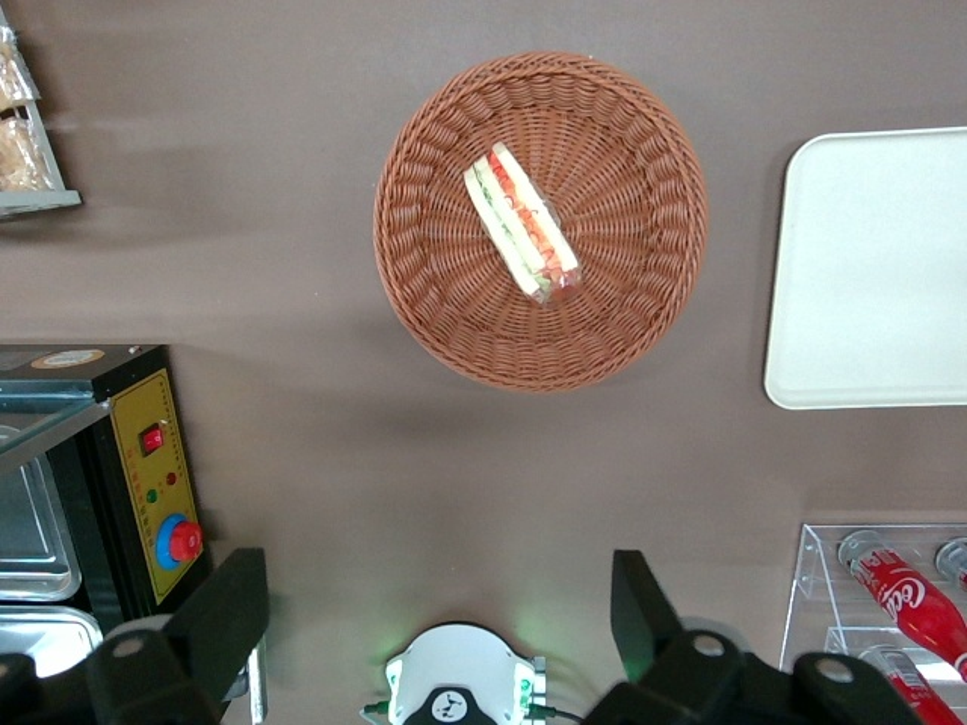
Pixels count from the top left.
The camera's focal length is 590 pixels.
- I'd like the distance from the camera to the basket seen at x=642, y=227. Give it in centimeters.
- 54.7 cm
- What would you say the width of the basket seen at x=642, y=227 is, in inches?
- 11.3 in
